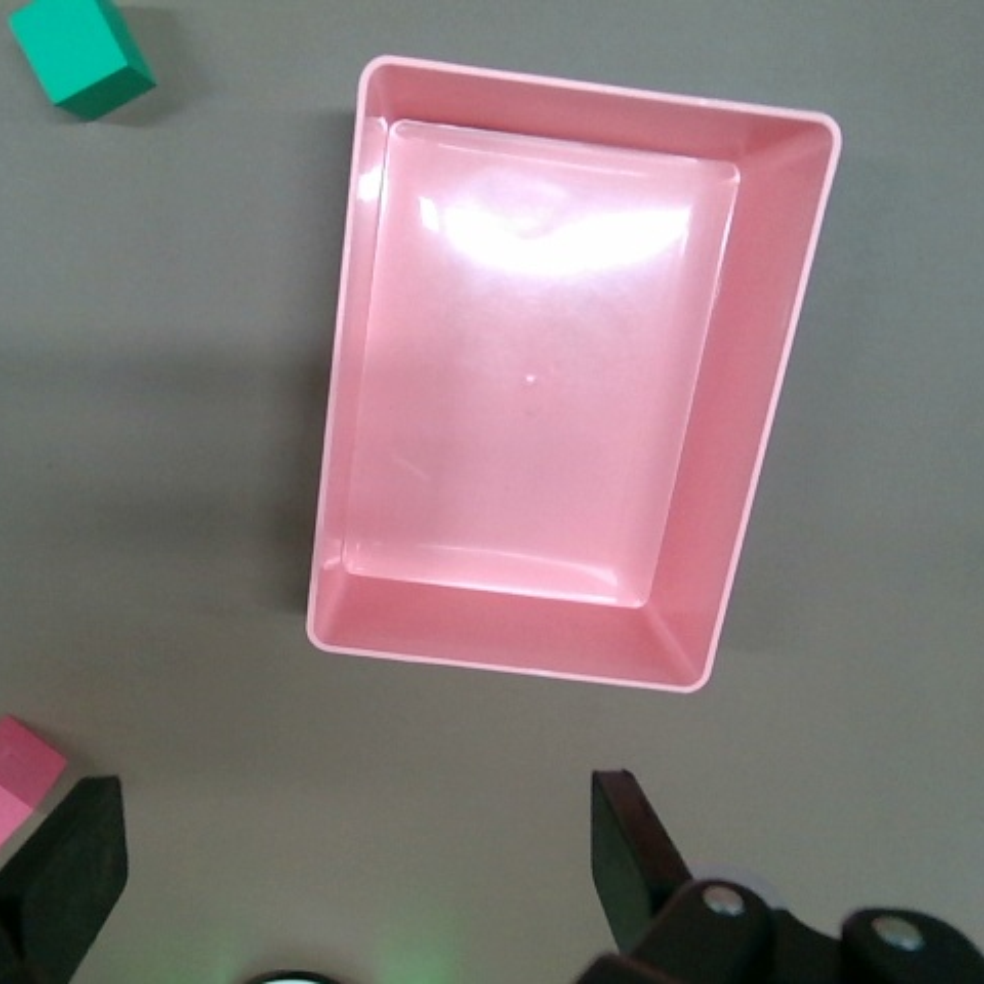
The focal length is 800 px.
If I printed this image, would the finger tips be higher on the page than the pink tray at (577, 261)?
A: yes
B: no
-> B
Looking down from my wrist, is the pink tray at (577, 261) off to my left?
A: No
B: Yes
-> A
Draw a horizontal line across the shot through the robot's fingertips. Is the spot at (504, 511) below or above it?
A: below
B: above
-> B
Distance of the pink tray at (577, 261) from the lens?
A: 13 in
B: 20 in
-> B
